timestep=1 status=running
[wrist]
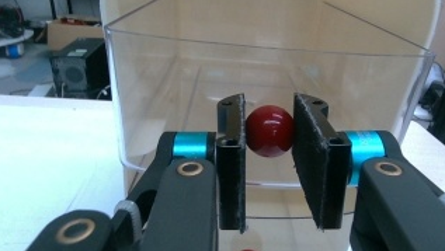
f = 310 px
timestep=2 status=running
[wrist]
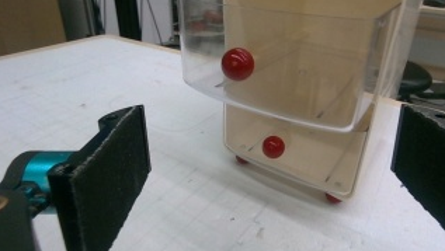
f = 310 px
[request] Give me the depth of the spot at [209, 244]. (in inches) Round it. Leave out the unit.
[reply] 9
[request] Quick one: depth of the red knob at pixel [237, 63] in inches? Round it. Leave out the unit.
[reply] 6
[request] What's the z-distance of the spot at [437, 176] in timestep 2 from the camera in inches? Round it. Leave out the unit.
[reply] 3
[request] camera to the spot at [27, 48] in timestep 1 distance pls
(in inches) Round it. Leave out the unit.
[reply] 101
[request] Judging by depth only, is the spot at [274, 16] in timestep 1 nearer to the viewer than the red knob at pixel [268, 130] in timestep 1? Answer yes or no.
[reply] no
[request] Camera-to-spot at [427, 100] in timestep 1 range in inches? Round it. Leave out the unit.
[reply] 77
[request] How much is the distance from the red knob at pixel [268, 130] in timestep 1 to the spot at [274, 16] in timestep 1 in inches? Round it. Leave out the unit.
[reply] 7
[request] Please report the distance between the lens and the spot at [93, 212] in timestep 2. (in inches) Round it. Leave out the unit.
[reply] 3
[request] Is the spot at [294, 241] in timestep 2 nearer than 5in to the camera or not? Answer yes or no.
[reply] no
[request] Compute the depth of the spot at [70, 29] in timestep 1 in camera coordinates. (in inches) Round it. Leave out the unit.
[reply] 87
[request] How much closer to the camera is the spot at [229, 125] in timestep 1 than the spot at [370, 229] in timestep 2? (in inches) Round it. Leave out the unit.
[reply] 6
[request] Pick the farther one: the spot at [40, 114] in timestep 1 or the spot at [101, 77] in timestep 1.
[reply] spot at [101, 77] in timestep 1
